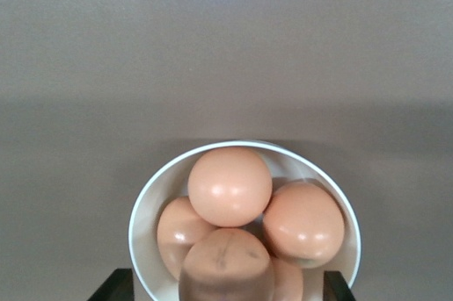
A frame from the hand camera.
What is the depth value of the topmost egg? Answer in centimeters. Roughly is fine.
14

